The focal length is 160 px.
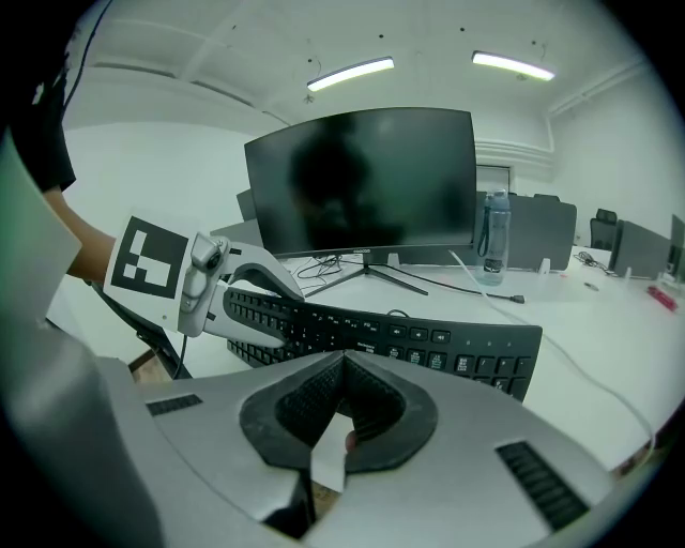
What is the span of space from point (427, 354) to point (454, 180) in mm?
409

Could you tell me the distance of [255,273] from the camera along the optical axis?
0.596 feet

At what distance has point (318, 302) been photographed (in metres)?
0.421

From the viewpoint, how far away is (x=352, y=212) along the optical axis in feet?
1.305

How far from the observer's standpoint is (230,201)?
1.904 meters

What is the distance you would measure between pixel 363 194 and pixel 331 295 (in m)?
0.279

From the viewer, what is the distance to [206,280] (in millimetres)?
119

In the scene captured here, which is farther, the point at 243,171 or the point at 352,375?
the point at 243,171

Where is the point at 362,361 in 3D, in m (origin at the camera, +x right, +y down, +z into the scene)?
(0.010, 0.053, 0.088)

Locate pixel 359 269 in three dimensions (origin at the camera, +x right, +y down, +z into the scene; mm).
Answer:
(49, -10, 577)

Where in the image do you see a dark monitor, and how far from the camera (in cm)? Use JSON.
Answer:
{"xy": [362, 182], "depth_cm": 36.3}

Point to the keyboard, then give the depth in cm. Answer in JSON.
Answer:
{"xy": [450, 345], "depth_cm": 11.3}

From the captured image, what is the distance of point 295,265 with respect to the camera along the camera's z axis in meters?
0.740

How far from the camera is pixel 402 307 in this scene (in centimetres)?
34.8

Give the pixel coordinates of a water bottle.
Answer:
[492, 238]

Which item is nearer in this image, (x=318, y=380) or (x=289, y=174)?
(x=318, y=380)

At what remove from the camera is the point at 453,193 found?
0.336 metres

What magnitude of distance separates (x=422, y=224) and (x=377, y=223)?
0.116 m

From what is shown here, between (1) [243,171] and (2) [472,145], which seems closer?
(2) [472,145]

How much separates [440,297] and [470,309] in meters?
0.080
